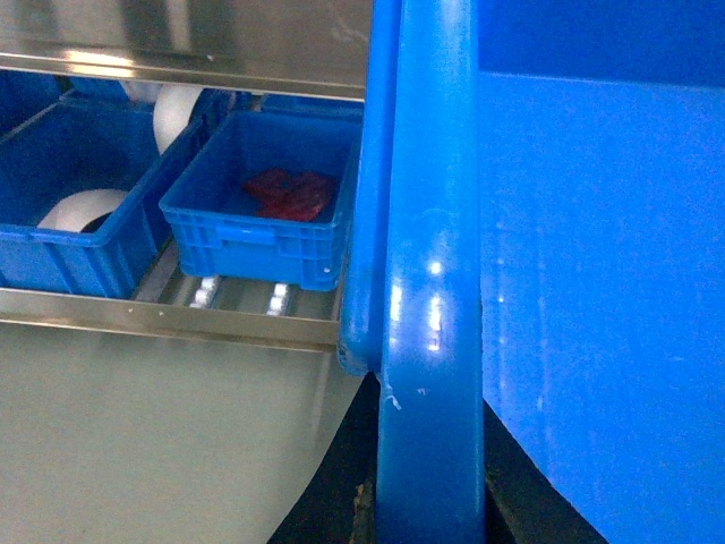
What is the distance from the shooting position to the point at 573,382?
0.732 feet

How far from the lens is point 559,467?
0.693 ft

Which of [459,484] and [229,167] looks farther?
[229,167]

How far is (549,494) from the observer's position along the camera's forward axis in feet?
0.212

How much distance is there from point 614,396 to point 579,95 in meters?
0.180

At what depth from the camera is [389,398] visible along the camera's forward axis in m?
0.069

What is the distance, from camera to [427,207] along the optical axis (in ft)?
0.254

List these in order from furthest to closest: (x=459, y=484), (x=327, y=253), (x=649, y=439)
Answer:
(x=327, y=253) → (x=649, y=439) → (x=459, y=484)

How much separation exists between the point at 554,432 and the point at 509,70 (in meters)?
0.208

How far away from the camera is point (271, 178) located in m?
1.098

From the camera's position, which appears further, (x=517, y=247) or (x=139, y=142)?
(x=139, y=142)

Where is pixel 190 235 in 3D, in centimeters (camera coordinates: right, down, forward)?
(-32.6, -8.3, 82.0)

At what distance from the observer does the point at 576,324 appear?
9.18 inches

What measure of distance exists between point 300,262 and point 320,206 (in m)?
0.230

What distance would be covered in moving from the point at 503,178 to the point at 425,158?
188mm

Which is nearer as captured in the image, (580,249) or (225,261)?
(580,249)

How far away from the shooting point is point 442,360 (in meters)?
0.071

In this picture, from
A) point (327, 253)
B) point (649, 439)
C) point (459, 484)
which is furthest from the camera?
point (327, 253)

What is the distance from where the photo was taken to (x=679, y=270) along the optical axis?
0.246 meters

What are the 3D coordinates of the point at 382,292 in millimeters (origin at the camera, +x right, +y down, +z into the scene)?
(2, 2, 77)

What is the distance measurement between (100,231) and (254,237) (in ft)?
0.803

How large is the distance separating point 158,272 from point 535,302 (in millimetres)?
802

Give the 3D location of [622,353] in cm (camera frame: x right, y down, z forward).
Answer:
(12.7, 3.6, 23.0)
